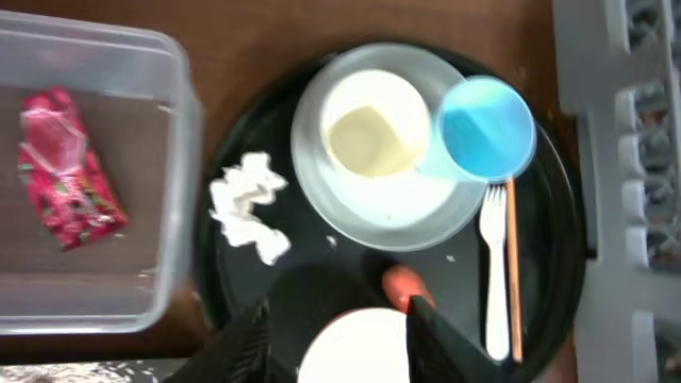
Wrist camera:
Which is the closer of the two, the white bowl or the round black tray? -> I'd say the white bowl.
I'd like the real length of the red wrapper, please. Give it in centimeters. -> 12.6 cm end to end.
